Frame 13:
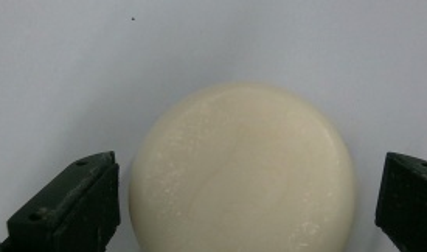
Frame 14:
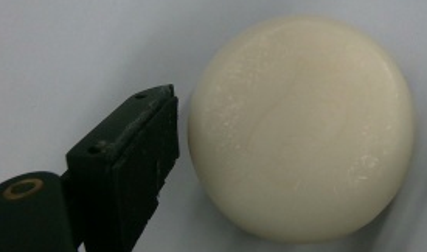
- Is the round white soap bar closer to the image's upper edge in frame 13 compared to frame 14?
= no
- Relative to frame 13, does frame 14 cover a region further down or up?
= down
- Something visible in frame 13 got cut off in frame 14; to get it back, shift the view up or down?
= up
